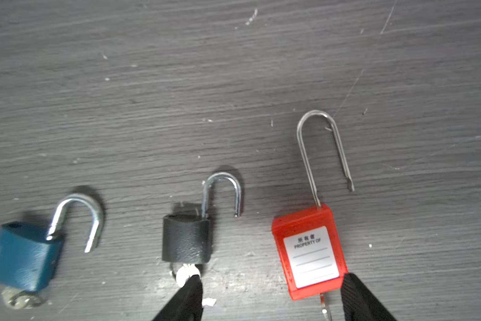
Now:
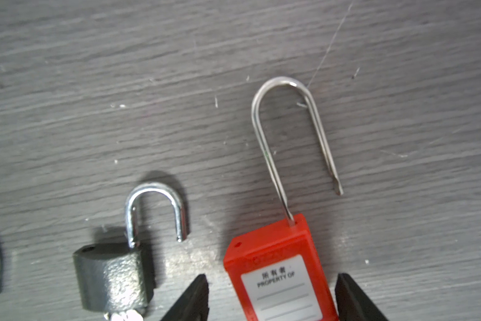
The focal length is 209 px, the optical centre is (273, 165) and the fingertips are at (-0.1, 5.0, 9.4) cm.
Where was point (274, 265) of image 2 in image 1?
[307, 232]
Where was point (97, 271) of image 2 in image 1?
[179, 231]
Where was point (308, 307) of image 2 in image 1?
[329, 266]
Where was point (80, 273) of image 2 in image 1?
[165, 231]
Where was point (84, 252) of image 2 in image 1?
[171, 217]
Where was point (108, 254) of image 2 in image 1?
[187, 220]
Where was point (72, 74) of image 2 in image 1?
[181, 98]
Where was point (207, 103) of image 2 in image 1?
[265, 123]
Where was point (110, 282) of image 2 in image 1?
[186, 240]
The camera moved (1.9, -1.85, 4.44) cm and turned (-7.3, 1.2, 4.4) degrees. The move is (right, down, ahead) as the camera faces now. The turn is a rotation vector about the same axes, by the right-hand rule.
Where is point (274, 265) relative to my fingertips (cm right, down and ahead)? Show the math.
Same point in image 1: (307, 232)
Lens distortion: small
Corrected for the turn = (307, 232) rotated by (7.3, -1.2, -4.4) degrees = (305, 201)
Shift in y = 201 - 265 = -64 px
Pixels from centre = 201 - 165 = 36 px
Depth = (focal length * move down - pixels from centre * move ahead) / shift = (209 * (-1.85) - 36 * 4.44) / (-64) = (-386.65 - 159.84) / (-64) = -546.49 / (-64) = 8.5 cm
Right of the camera: about 0.0 cm
Down from the camera: about 3.8 cm
Offset = (right, down, depth) - fingertips = (0.0, 3.8, 8.5) - (-0.1, 5.0, 9.4) = (0.1, -1.2, -0.9) cm
Between the fingers? maybe
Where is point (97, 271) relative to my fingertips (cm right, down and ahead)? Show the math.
Same point in image 1: (179, 231)
Lens distortion: small
Corrected for the turn = (179, 231) rotated by (7.3, -1.2, -4.4) degrees = (181, 210)
Shift in x = 181 - 97 = 84 px
Pixels from centre = 181 - 273 = -92 px
Depth = (focal length * move right - pixels from centre * move ahead) / shift = (209 * 1.9 - (-92) * 4.44) / 84 = (397.1 - (-408.48)) / 84 = 805.58 / 84 = 9.6 cm
Right of the camera: about -8.1 cm
Down from the camera: about 4.5 cm
Offset = (right, down, depth) - fingertips = (-8.1, 4.5, 9.6) - (-0.1, 5.0, 9.4) = (-8.0, -0.5, 0.2) cm
Between the fingers? no
